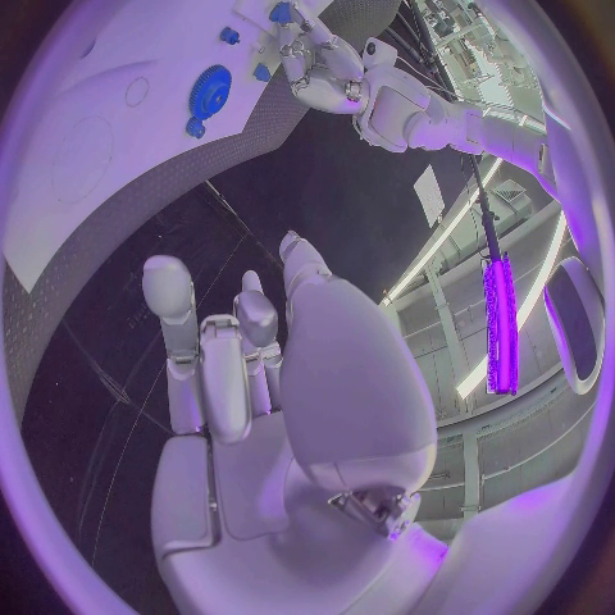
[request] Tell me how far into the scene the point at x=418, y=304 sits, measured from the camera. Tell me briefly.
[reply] 107.2 inches from the camera.
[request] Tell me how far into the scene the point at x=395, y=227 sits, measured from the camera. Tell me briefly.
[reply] 39.9 inches from the camera.
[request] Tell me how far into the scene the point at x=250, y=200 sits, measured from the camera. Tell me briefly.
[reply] 34.2 inches from the camera.
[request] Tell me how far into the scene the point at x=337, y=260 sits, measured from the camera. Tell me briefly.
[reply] 42.6 inches from the camera.
